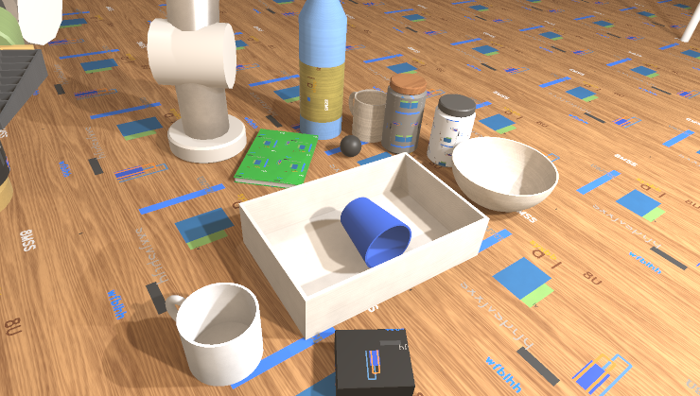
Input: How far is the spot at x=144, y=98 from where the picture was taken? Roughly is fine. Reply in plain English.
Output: The photo places the spot at x=144, y=98 at a depth of 40 in.
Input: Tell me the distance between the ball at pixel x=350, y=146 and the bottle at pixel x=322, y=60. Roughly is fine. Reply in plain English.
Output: The straight-line distance between the ball at pixel x=350, y=146 and the bottle at pixel x=322, y=60 is 6 in.
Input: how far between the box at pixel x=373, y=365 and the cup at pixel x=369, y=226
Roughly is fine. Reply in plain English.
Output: In the real scene, the box at pixel x=373, y=365 and the cup at pixel x=369, y=226 are separated by 7 in, point to point.
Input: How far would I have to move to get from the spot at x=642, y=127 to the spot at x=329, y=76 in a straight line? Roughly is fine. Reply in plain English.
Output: From the spot at x=642, y=127 to the spot at x=329, y=76 it is 31 in.
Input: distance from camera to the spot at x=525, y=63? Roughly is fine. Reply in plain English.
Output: The photo places the spot at x=525, y=63 at a depth of 53 in.
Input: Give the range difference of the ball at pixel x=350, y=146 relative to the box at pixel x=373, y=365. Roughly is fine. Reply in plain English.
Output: The depth gap between the box at pixel x=373, y=365 and the farther ball at pixel x=350, y=146 is 14 in.
